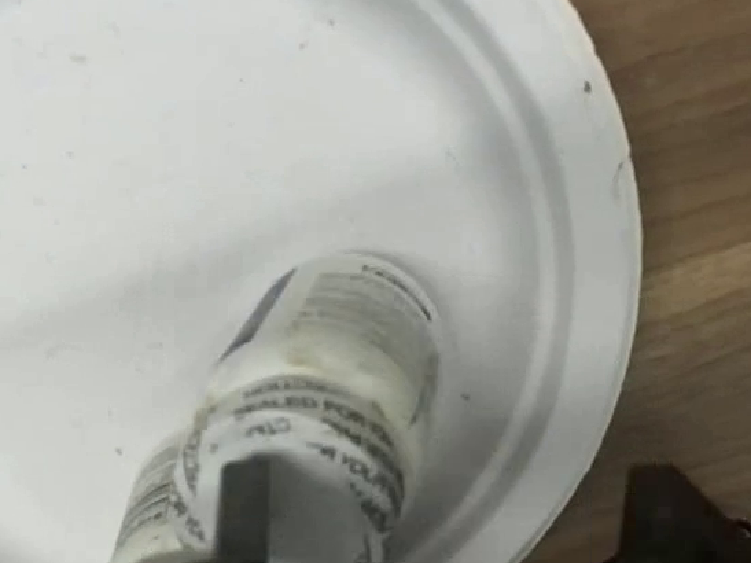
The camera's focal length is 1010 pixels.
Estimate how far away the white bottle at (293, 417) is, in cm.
17.5
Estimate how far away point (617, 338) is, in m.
0.229
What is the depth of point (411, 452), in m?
0.175
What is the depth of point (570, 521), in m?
0.267
